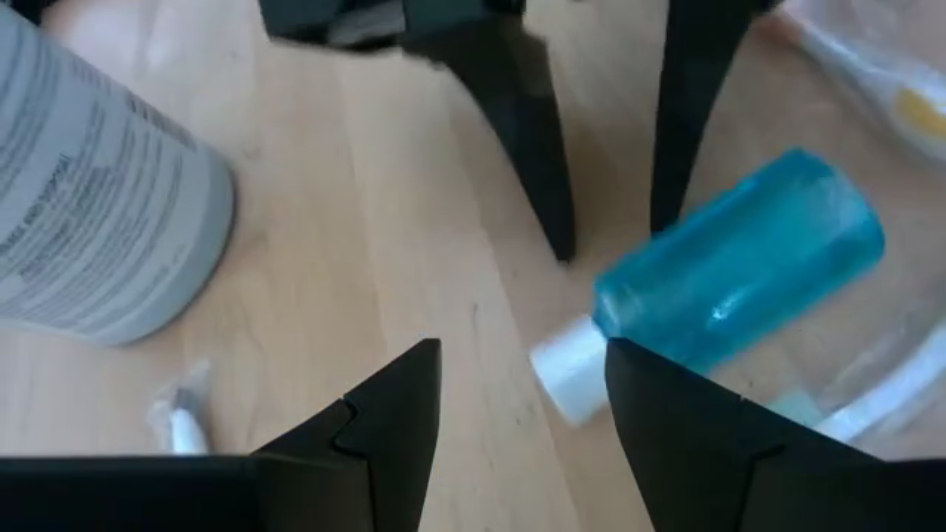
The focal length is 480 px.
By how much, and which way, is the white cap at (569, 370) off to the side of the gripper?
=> right 15 mm
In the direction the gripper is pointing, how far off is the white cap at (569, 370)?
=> about 16 mm
